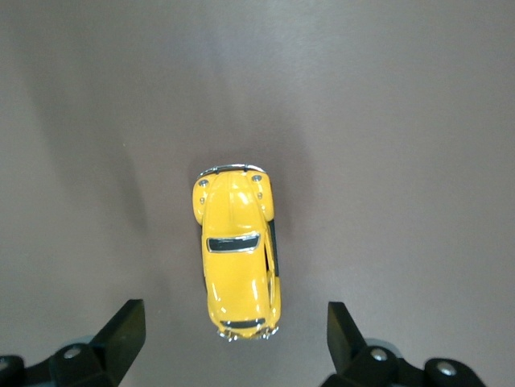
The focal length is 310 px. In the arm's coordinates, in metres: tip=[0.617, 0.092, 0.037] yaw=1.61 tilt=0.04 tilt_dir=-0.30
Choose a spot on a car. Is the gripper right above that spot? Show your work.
Car: at (236, 262)
Where the gripper would land: (240, 299)
Offset right in the picture: about -0.001 m
Offset up in the picture: about 0.022 m
Picture right, in the arm's axes = (cos(yaw), sin(yaw)) = (cos(1.61), sin(1.61)) = (-0.039, 0.999)
Picture up, in the arm's axes = (-sin(yaw), cos(yaw)) = (-0.999, -0.039)
Move = offset right * picture right + offset up * picture up = -0.001 * (-0.039, 0.999) + 0.022 * (-0.999, -0.039) = (-0.022, -0.002) m
Goal = tip + move = (0.617, 0.092) + (-0.022, -0.002) = (0.595, 0.090) m
Length of the move = sqrt((-0.022)^2 + (-0.002)^2) = 0.022 m
Lined up (within 0.02 m)? 0.022 >= 0.02, so no
